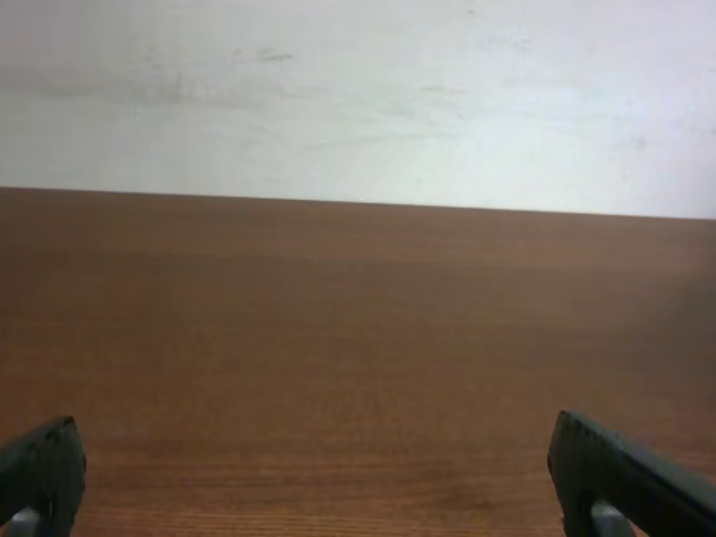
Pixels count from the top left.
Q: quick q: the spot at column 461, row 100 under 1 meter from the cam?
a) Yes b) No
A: a
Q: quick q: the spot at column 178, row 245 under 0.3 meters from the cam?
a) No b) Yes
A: a
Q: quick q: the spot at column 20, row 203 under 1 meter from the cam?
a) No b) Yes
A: b
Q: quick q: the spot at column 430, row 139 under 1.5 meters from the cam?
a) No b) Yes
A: b
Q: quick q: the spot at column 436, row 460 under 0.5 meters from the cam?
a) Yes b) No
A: a
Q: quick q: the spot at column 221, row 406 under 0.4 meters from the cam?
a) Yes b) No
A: a
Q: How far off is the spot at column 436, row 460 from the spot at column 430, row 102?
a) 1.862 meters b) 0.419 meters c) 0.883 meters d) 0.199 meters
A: b
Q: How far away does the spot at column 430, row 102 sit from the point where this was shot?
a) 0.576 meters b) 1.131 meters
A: a
